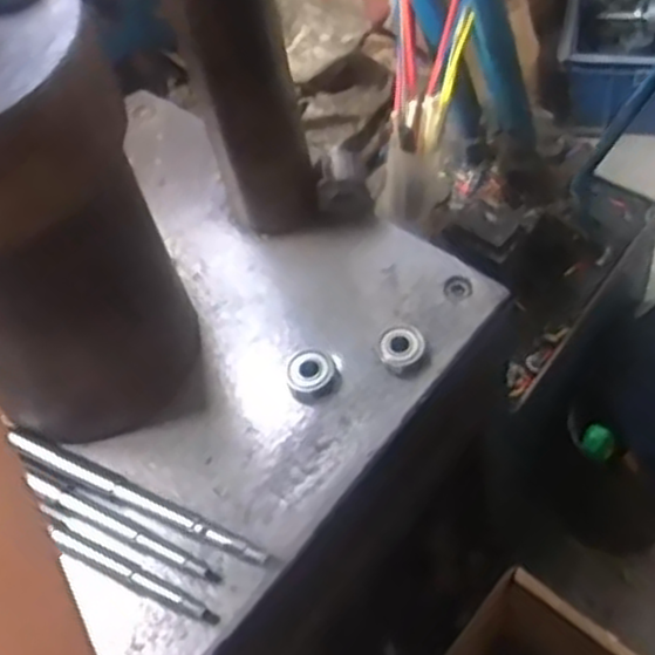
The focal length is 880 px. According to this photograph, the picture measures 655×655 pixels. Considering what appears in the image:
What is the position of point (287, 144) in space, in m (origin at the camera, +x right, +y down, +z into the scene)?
(-0.027, -0.128, 0.600)

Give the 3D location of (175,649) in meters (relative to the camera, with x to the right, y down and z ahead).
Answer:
(-0.077, 0.163, 0.496)

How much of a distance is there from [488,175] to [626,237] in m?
0.178

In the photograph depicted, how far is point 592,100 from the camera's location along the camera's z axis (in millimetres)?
1178

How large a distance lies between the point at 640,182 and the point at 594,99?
5.48 inches

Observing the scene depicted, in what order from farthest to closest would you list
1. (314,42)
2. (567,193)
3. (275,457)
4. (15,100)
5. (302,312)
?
(314,42) → (567,193) → (302,312) → (275,457) → (15,100)

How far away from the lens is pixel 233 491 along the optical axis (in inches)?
20.99

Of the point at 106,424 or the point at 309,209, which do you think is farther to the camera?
the point at 309,209

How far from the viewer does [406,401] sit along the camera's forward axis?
0.550 m

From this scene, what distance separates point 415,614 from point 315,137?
0.445m

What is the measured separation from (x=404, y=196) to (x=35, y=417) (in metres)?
0.301

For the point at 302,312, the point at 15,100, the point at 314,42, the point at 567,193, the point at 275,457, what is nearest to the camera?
the point at 15,100

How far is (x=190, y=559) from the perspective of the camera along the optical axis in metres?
0.512

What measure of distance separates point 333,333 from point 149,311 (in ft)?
0.393

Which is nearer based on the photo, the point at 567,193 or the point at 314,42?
the point at 567,193

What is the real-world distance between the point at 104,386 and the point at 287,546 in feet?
0.450

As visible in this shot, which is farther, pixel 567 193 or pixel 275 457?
pixel 567 193

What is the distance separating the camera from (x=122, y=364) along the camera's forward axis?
1.732ft

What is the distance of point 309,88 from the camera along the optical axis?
0.811 meters

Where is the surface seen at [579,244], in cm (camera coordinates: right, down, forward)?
(21.7, -7.2, 73.5)

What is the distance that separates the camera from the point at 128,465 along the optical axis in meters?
0.550

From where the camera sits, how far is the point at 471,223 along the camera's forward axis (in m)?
0.720

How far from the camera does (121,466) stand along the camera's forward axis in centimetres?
55.0
